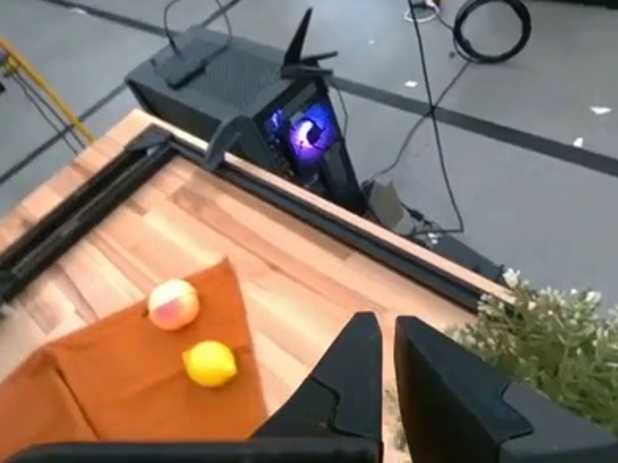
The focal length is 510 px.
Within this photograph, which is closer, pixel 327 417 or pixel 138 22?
pixel 327 417

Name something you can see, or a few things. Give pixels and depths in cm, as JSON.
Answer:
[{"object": "bushy potted plant", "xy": [615, 362], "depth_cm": 21.4}]

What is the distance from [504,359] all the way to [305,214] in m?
0.384

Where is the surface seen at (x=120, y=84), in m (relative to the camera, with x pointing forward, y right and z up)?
(2.883, -1.026, 0.803)

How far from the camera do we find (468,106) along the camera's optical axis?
6.214 ft

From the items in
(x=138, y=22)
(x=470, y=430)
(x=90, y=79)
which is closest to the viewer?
(x=470, y=430)

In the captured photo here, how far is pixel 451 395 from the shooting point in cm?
6.9

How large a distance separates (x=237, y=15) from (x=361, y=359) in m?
3.167

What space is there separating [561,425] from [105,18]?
4032 millimetres

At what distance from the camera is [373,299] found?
0.522 metres

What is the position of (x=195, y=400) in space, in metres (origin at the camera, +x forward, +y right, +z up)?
(0.501, -0.111, -0.165)

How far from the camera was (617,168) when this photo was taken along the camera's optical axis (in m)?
1.523

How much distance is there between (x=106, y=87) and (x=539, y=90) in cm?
223.7

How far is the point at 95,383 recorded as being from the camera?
54.9cm

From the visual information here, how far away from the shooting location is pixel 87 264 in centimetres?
68.4

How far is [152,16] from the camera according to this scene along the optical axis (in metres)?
3.296

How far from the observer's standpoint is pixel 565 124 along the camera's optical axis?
1694 millimetres

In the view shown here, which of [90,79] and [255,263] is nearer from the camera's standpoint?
[255,263]
